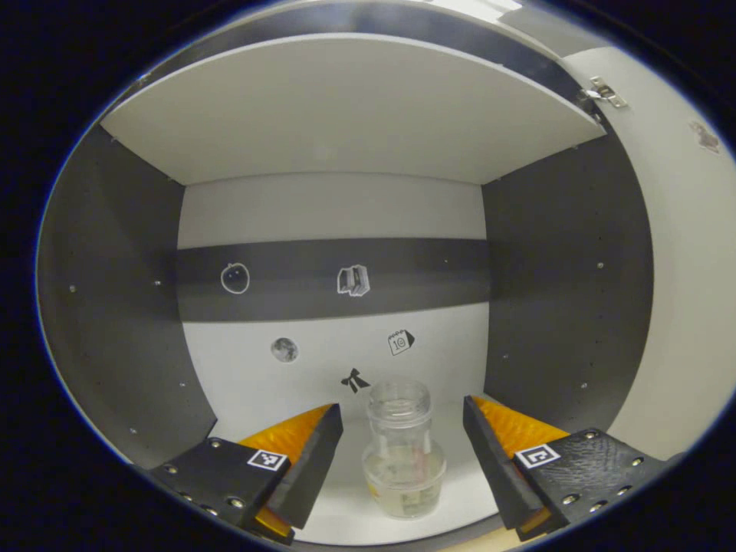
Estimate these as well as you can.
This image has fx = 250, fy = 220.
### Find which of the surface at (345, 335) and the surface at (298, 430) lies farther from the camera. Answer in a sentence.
As for the surface at (345, 335) and the surface at (298, 430), the farther away is the surface at (345, 335).

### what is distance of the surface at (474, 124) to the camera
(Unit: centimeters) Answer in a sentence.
The photo places the surface at (474, 124) at a depth of 19.1 centimetres.

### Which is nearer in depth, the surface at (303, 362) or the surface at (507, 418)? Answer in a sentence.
In the depth comparison of the surface at (303, 362) and the surface at (507, 418), the closer one is the surface at (507, 418).

